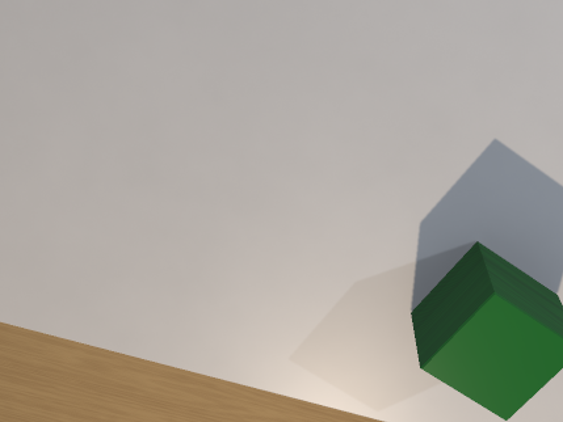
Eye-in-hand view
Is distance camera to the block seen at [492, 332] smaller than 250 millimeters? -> No.
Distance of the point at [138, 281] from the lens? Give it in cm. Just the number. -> 49.0
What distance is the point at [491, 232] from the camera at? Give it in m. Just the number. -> 0.464
